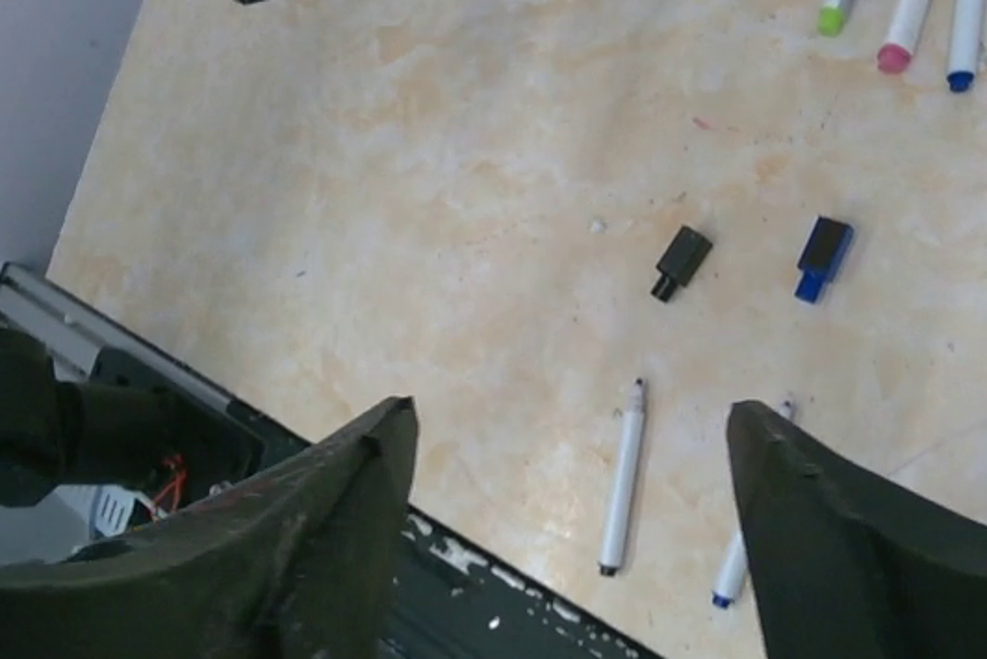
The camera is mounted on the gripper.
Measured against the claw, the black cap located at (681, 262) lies right.
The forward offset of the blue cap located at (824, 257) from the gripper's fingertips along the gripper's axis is 5 inches.
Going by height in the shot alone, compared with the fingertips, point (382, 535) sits lower.
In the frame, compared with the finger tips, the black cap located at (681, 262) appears higher.
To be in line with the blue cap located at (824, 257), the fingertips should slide 4 inches to the right.
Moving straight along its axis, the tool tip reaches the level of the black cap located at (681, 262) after 6 inches.
